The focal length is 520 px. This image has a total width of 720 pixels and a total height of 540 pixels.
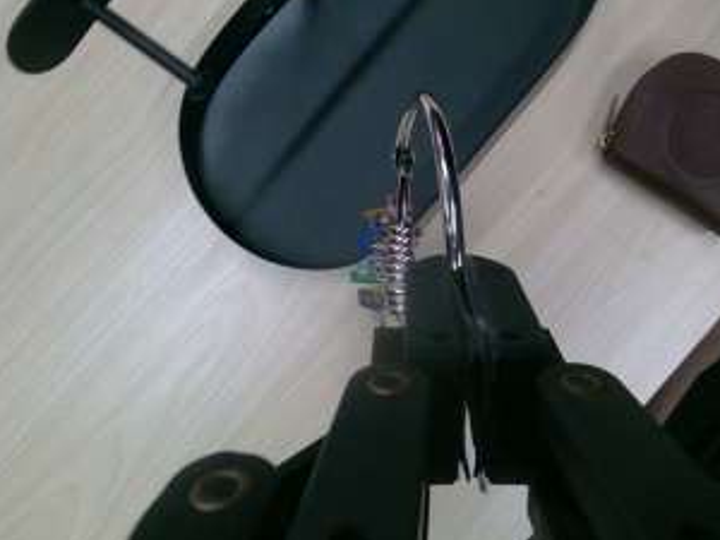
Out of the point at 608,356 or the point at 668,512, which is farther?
the point at 608,356

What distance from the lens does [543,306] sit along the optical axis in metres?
0.333

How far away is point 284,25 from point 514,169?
168 mm

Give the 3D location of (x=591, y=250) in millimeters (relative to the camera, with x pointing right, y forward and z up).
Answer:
(152, 330, 13)

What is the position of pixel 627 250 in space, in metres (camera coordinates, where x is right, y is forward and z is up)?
(0.177, 0.330, 0.013)

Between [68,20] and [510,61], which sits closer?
[68,20]

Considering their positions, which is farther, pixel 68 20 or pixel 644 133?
pixel 644 133

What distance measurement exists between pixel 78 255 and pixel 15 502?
16.0 cm

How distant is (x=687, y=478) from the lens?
5.2 cm

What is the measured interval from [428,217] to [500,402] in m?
0.257

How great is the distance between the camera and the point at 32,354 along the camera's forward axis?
337mm

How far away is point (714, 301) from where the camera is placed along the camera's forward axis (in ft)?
1.086

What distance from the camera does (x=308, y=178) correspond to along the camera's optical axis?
1.076 ft

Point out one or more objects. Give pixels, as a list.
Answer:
- ring (442, 159)

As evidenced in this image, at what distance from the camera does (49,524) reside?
1.130 feet

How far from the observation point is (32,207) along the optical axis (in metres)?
0.331

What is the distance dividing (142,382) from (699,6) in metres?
0.433

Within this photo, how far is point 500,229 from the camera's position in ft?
1.083
